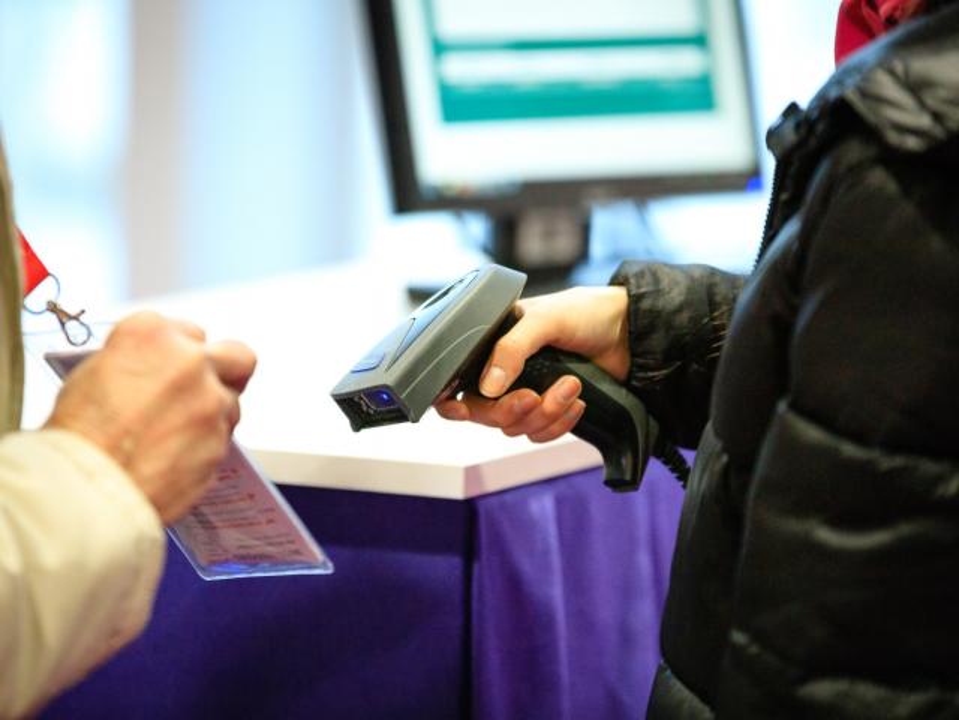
Q: Camera-wise, the monitor stand at <531, 248> or the black quilted jacket sleeve at <676, 339>, which is closer?
A: The black quilted jacket sleeve.
Q: So how far away from us is the red lanyard at <53, 303> in this picture? (Unit: m)
A: 1.06 m.
Q: How far into the scene is the plastic badge holder at <236, 519>, counting from the camera? (Unit: m)
A: 1.06 m.
Q: Depth of the scanner handle at <606, 417> from the viewer? (Unit: m)
A: 1.22 m.
Q: Say the depth of the handheld barcode scanner at <463, 356>. (Unit: m)
A: 1.13 m.
Q: Checking: how far is the point at <733, 512> from my camera right now? (Unit: m)
A: 0.97 m.
Q: Which of the point at <101, 185> and the point at <501, 551> is the camera farther from?
A: The point at <101, 185>.
